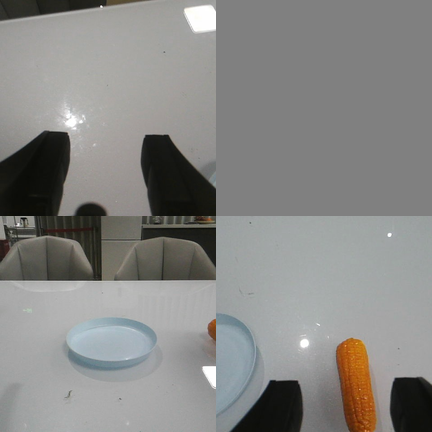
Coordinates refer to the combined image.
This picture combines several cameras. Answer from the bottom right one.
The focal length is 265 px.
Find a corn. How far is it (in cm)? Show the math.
Location: (356, 388)
Opposite edges: (341, 394), (372, 389)
Apparent size = sqrt((372 - 341)^2 + (394 - 389)^2) = 31 px
Physical size: about 3.9 cm
Depth = focal length * physical size / apparent size = 265 * 3.9 / 31 = 33.3 cm
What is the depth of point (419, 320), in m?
0.43
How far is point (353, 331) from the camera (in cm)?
42.3
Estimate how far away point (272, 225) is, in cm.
58.8
